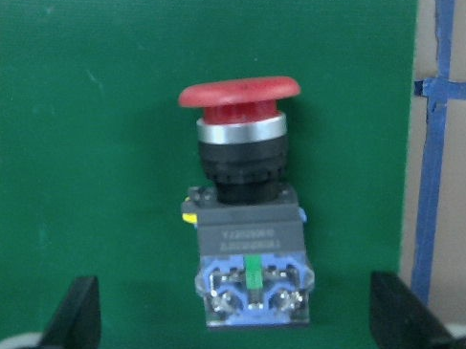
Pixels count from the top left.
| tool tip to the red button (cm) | 7 |
